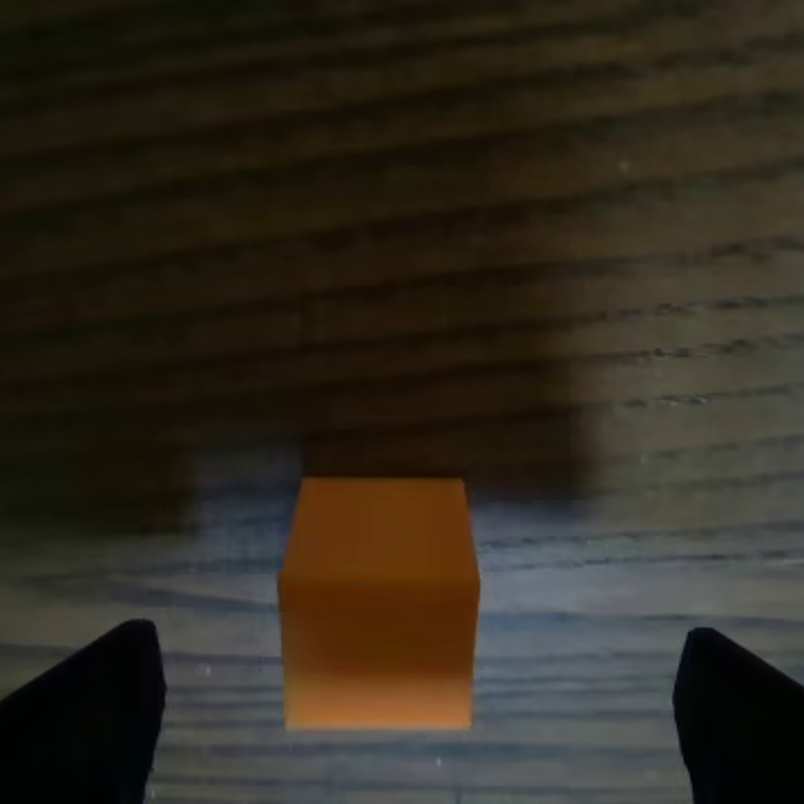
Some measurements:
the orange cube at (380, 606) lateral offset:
4 millimeters to the left
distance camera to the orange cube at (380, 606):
90 millimeters
